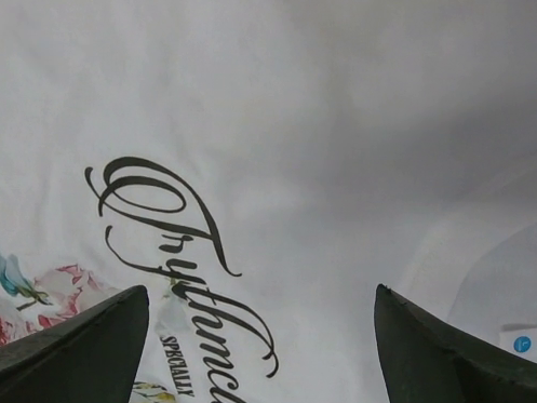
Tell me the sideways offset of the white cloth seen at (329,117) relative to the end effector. 2.9 cm right
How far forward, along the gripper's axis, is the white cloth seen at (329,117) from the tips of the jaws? about 8.2 cm
